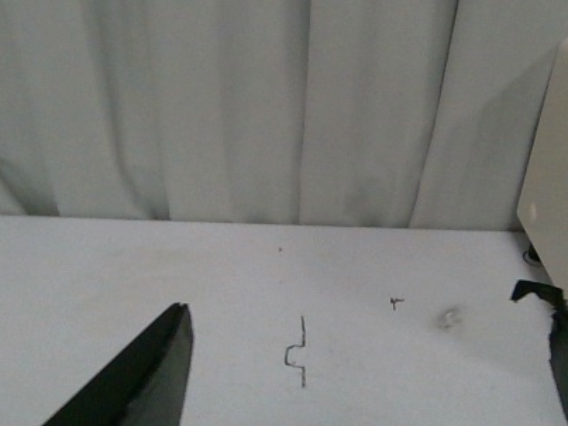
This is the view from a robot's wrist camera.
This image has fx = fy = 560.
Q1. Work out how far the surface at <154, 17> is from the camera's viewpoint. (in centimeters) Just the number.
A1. 43.9

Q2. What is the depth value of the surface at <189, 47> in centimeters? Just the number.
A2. 45.3

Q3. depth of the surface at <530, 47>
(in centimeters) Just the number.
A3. 43.6

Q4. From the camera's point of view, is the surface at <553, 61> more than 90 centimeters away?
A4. No

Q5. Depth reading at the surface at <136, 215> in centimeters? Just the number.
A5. 57.6

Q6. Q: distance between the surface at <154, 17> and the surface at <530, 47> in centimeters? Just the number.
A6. 30.0

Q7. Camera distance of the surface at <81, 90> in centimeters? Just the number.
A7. 48.4

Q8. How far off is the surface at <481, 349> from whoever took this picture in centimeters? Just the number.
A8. 43.3

